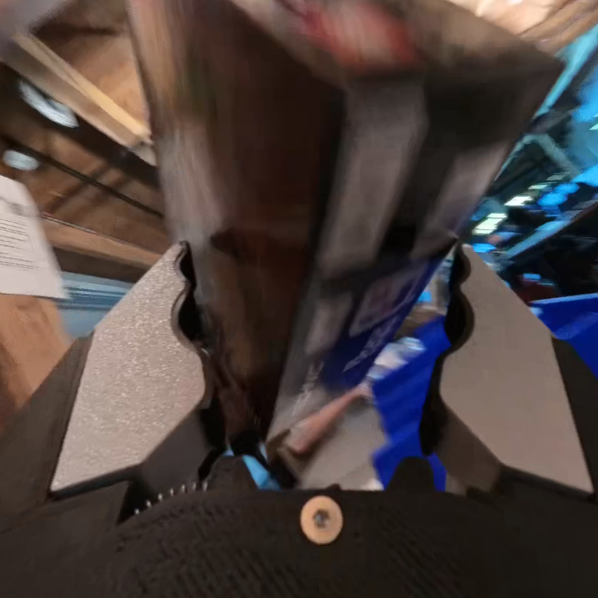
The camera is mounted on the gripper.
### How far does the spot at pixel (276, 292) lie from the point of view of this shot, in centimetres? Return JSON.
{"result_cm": 9.4}

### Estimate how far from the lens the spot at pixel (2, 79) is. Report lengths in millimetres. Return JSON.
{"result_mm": 2057}

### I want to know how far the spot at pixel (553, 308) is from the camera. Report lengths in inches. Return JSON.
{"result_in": 17.9}

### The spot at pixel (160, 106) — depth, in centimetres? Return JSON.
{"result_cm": 13.4}

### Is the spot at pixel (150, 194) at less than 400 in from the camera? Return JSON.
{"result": true}

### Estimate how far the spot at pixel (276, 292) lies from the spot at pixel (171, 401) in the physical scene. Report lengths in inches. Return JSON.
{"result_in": 1.4}

